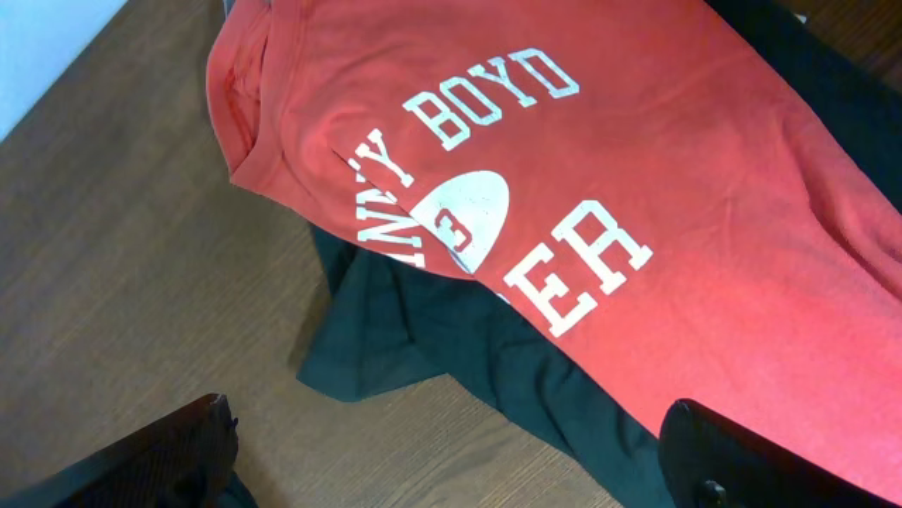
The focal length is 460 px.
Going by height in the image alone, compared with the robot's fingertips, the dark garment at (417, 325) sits higher.
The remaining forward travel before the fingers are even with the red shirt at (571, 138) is 206 mm.
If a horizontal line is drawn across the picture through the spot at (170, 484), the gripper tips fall above it.
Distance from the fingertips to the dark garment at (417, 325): 212 mm.
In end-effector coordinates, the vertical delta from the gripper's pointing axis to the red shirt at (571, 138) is 19 mm up.
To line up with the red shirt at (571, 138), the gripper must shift right.
